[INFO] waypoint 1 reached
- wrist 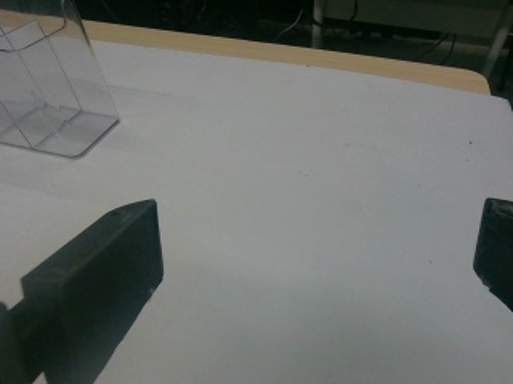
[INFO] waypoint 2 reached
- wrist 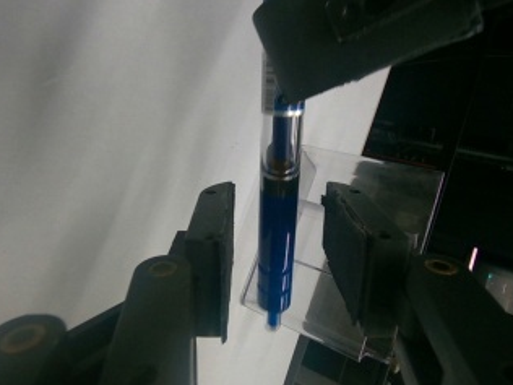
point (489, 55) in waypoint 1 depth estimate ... 1336 millimetres
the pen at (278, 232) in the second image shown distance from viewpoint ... 90 millimetres
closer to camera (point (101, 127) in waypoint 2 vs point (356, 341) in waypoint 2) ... Point (101, 127) in waypoint 2
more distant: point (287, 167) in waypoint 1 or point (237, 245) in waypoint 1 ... Point (287, 167) in waypoint 1
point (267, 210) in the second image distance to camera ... 89 millimetres
